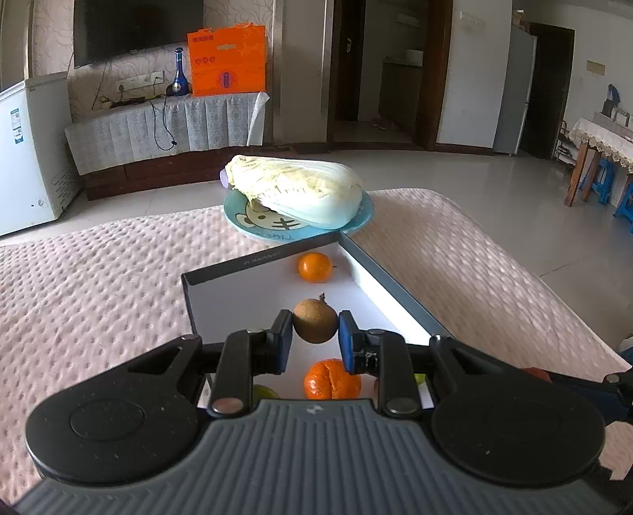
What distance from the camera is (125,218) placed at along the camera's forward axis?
50.89 inches

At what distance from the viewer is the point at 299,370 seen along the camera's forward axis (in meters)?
0.23

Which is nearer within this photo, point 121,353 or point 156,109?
point 121,353

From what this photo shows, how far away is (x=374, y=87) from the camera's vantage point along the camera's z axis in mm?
2974

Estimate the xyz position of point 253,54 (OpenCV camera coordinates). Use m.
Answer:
(-0.320, -0.992, 1.250)

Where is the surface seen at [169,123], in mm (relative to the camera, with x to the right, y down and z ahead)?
(-782, -673, 1347)

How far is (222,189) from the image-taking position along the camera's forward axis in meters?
1.55

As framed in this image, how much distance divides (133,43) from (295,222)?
6.112ft

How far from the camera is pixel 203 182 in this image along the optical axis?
159.6 cm

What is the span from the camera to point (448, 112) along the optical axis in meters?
2.17

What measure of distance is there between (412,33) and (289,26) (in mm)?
1972

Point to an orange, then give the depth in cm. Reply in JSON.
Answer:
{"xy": [331, 383], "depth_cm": 18.5}

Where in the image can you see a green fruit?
[264,392]

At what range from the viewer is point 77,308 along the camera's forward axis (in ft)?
0.83

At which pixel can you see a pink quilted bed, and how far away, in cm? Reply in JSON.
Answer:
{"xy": [99, 285], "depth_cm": 28.7}

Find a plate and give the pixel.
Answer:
(253, 226)

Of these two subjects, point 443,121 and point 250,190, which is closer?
point 250,190

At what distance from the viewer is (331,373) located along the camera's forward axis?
7.46 inches

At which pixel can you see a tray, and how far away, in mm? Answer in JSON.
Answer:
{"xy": [396, 293], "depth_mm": 256}

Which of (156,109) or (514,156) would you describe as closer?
(156,109)

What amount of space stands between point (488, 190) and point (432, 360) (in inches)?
87.46

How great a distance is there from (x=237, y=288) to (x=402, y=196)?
342 millimetres
